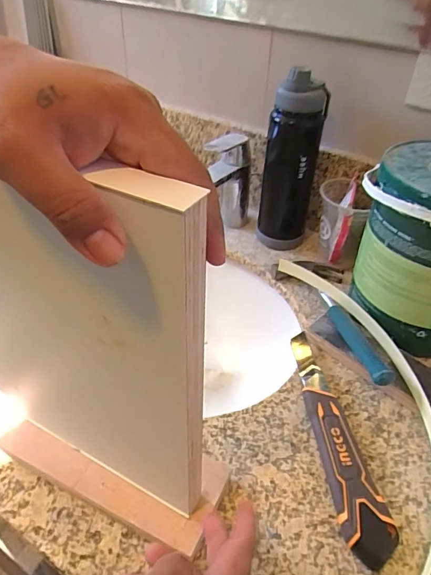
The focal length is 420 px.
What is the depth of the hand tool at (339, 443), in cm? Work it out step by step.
Edges: (291, 340), (392, 557)
True span parallel to the image plane ≈ 25.1 cm
Span in the image = sqrt((392 - 291)^2 + (557 - 340)^2) = 239 px
Distance = focal length * true span / span in the image = 420 * 25.1 / 239 = 44.1 cm
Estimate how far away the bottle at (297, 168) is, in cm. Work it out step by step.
Edges: (309, 69), (274, 250)
True span parallel to the image plane ≈ 28.2 cm
Span in the image = sqrt((309 - 274)^2 + (250 - 69)^2) = 184 px
Distance = focal length * true span / span in the image = 420 * 28.2 / 184 = 64.4 cm
